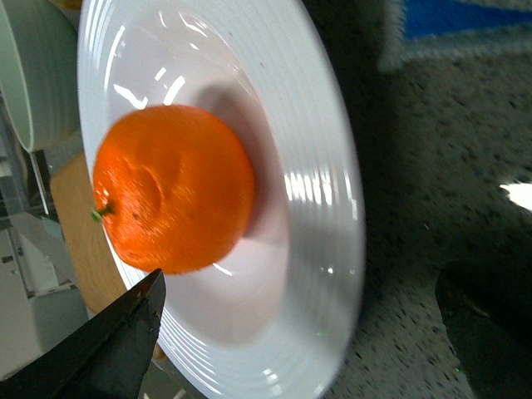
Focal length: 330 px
How far ahead along the tool axis is the plate at pixel x=235, y=317 from the TCP?
A: 9.7 cm B: 6.0 cm C: 3.7 cm D: 2.3 cm
C: 3.7 cm
alignment move for the ungripped orange?
A: right by 4.0 cm, then up by 1.8 cm B: left by 4.0 cm, then up by 1.8 cm
B: left by 4.0 cm, then up by 1.8 cm
Which way should I jog the tool to line it up with the plate at pixel x=235, y=317, left or right?
A: right B: left
B: left
